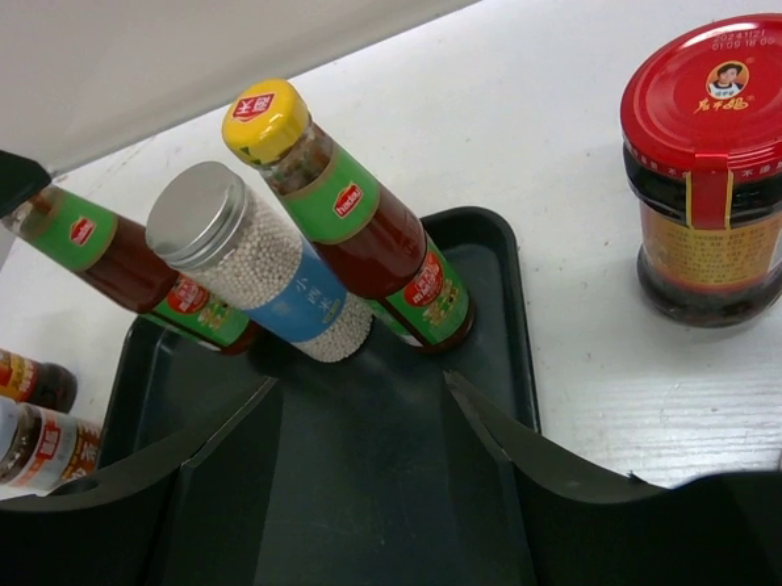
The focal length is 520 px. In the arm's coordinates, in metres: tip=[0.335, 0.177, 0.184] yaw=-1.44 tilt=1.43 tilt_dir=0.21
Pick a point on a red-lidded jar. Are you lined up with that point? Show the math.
Red-lidded jar: at (706, 111)
Going straight down, the gripper lands at: (514, 494)
Offset right in the picture ≈ 0.114 m
Offset up in the picture ≈ 0.085 m
Picture right, in the arm's axes = (cos(yaw), sin(yaw)) = (cos(-1.44), sin(-1.44)) = (0.130, -0.991)
Picture up, in the arm's axes = (-sin(yaw), cos(yaw)) = (0.991, 0.130)
Move = offset right * picture right + offset up * picture up = 0.114 * (0.130, -0.991) + 0.085 * (0.991, 0.130) = (0.099, -0.102) m
Goal = tip + move = (0.335, 0.177) + (0.099, -0.102) = (0.434, 0.075) m
Distance to move = sqrt(0.099^2 + (-0.102)^2) = 0.142 m
Lined up (within 0.02 m)? 0.142 >= 0.02, so no
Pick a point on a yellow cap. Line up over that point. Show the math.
Yellow cap: at (267, 117)
Going straight down, the gripper lands at: (514, 494)
Offset right in the picture ≈ -0.021 m
Offset up in the picture ≈ 0.098 m
Picture right, in the arm's axes = (cos(yaw), sin(yaw)) = (cos(-1.44), sin(-1.44)) = (0.130, -0.991)
Picture up, in the arm's axes = (-sin(yaw), cos(yaw)) = (0.991, 0.130)
Move = offset right * picture right + offset up * picture up = -0.021 * (0.130, -0.991) + 0.098 * (0.991, 0.130) = (0.094, 0.034) m
Goal = tip + move = (0.335, 0.177) + (0.094, 0.034) = (0.429, 0.211) m
Distance to move = sqrt(0.094^2 + 0.034^2) = 0.100 m
Lined up before the move (within 0.02 m)? 0.100 >= 0.02, so no
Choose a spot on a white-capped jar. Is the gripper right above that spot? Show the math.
White-capped jar: at (212, 229)
Going straight down, the gripper lands at: (514, 494)
Offset right in the picture ≈ -0.088 m
Offset up in the picture ≈ 0.103 m
Picture right, in the arm's axes = (cos(yaw), sin(yaw)) = (cos(-1.44), sin(-1.44)) = (0.130, -0.991)
Picture up, in the arm's axes = (-sin(yaw), cos(yaw)) = (0.991, 0.130)
Move = offset right * picture right + offset up * picture up = -0.088 * (0.130, -0.991) + 0.103 * (0.991, 0.130) = (0.091, 0.101) m
Goal = tip + move = (0.335, 0.177) + (0.091, 0.101) = (0.426, 0.278) m
Distance to move = sqrt(0.091^2 + 0.101^2) = 0.136 m
Lined up (within 0.02 m)? 0.136 >= 0.02, so no
